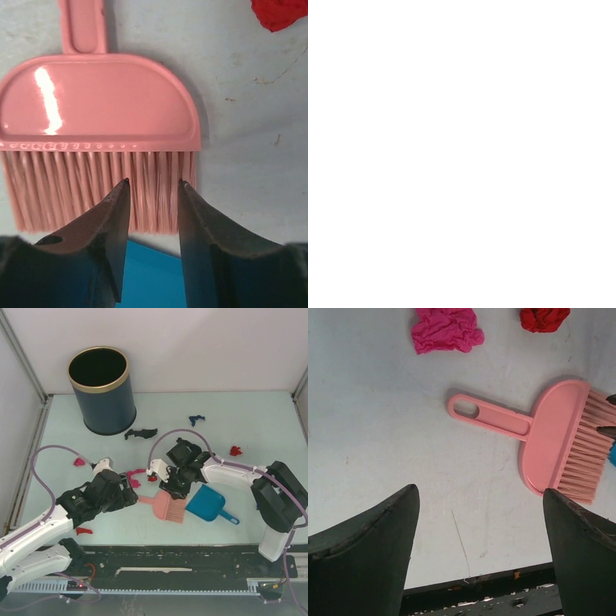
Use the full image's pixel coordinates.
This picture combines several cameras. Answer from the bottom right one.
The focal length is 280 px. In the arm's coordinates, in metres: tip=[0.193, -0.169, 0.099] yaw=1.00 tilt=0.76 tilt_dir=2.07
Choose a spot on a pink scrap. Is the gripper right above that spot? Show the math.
Pink scrap: pixel (447, 327)
Where the gripper would land: (433, 461)
Gap right in the picture ≈ 0.012 m
Gap up in the picture ≈ 0.103 m
Picture right, in the arm's axes = (cos(yaw), sin(yaw)) = (cos(1.00), sin(1.00)) = (0.540, 0.841)
Picture up, in the arm's axes = (-sin(yaw), cos(yaw)) = (-0.841, 0.540)
Move = gap right * picture right + gap up * picture up = 0.012 * (0.540, 0.841) + 0.103 * (-0.841, 0.540) = (-0.080, 0.066) m
New position = tip + move = (0.193, -0.169) + (-0.080, 0.066) = (0.113, -0.103) m
Length of the move = sqrt((-0.080)^2 + 0.066^2) = 0.104 m
Lined up (within 0.02 m)? 0.104 >= 0.02, so no
